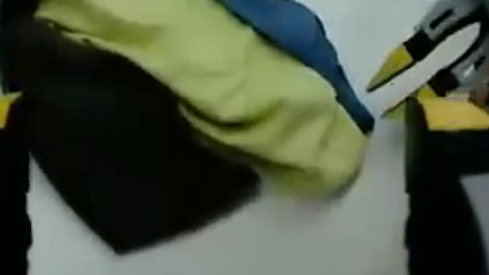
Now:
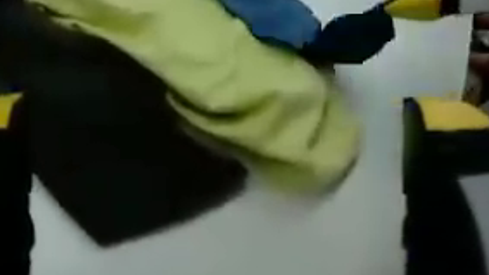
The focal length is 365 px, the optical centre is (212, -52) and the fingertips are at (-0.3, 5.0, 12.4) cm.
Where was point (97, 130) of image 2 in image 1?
[111, 142]
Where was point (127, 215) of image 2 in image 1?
[142, 223]
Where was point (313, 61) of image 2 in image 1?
[321, 67]
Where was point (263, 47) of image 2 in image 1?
[272, 56]
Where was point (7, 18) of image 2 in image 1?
[19, 34]
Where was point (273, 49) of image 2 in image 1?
[282, 57]
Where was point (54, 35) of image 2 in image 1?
[65, 50]
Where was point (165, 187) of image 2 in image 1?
[178, 196]
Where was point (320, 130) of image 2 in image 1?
[329, 136]
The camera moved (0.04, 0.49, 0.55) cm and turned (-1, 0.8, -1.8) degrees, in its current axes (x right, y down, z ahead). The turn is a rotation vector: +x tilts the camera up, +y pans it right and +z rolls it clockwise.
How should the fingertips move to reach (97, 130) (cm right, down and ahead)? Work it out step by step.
Same point in image 1: (111, 142)
Lens distortion: too large to triangulate
Estimated depth ≈ 20.1 cm
Right of the camera ≈ -7.3 cm
Down from the camera ≈ 11.4 cm
From the fingertips = (right, down, depth) - fingertips = (-7.3, 11.4, 20.1) - (-0.3, 5.0, 12.4) = (-7.0, 6.4, 7.7) cm
Between the fingers? no
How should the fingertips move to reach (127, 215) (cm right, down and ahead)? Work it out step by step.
Same point in image 1: (142, 223)
Lens distortion: too large to triangulate
Estimated depth ≈ 16.6 cm
Right of the camera ≈ -5.0 cm
Down from the camera ≈ 15.5 cm
From the fingertips = (right, down, depth) - fingertips = (-5.0, 15.5, 16.6) - (-0.3, 5.0, 12.4) = (-4.7, 10.5, 4.2) cm
Between the fingers? no
